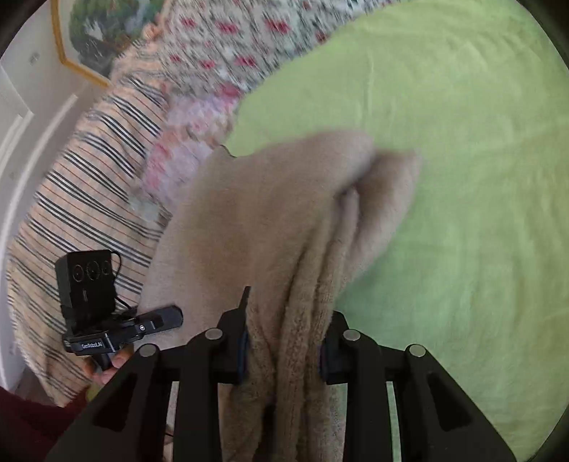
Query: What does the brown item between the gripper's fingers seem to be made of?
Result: Soft fabric.
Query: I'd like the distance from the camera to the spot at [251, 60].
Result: About 37.7 cm from the camera.
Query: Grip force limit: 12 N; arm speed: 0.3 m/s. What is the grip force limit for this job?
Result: 12 N.
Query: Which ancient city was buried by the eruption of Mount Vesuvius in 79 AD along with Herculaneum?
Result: Pompeii was buried along with Herculaneum.
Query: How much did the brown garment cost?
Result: Can't tell from the photo.
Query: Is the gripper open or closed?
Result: Open.
